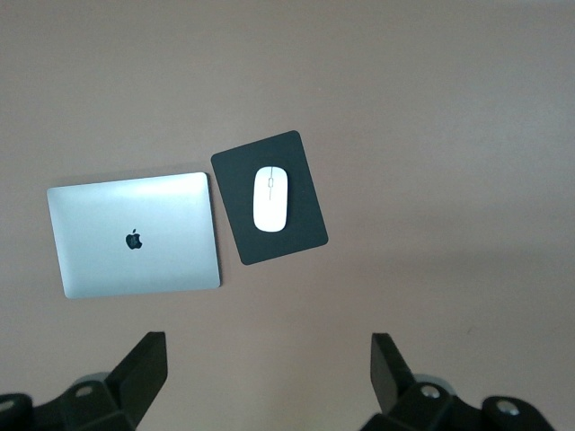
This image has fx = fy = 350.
Operator: So how far away from us is the mouse in this picture in millimetres?
Robot: Estimated at 599 millimeters.
Operator: Tell me how far into the scene the mat sits, measured from the camera. Give it in millimetres.
Robot: About 628 millimeters from the camera.
Operator: the mat how wide
Give it in millimetres.
Robot: The mat: about 162 millimeters.
